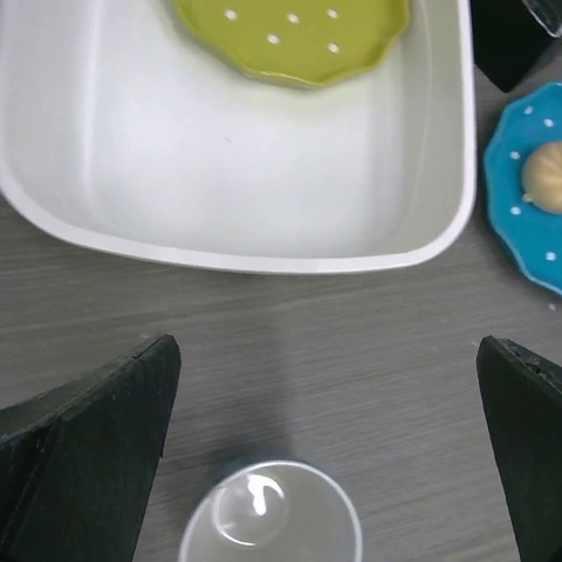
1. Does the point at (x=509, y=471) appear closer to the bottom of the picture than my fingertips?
yes
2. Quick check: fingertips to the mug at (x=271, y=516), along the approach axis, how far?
approx. 0.3 inches
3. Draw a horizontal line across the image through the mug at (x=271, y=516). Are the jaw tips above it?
yes
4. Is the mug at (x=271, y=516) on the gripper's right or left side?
left
